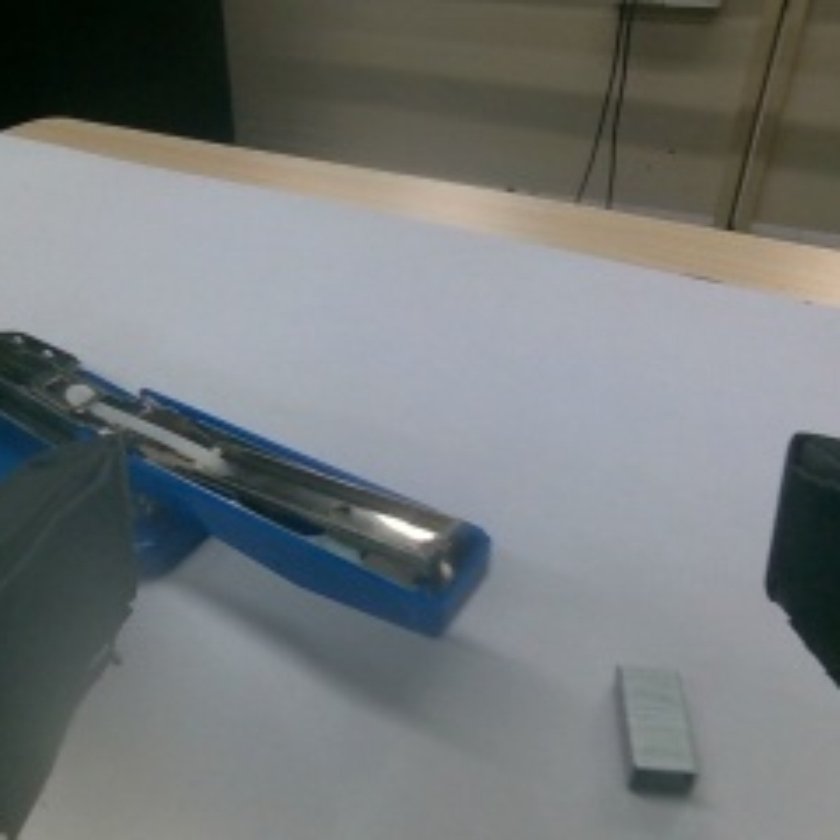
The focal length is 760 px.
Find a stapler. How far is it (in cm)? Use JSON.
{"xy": [187, 463], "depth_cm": 19.0}
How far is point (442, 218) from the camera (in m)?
0.430
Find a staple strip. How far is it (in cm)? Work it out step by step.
Location: (656, 722)
Endpoints: (649, 670), (665, 791)
Span in pixels = sqrt((665 - 649)**2 + (791 - 670)**2) = 122 px
Physical span ~ 2.5 cm
Distance = focal length * physical span / span in pixels = 760 * 2.5 / 122 = 15.6 cm
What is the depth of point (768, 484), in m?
0.220
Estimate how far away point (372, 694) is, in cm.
17.3
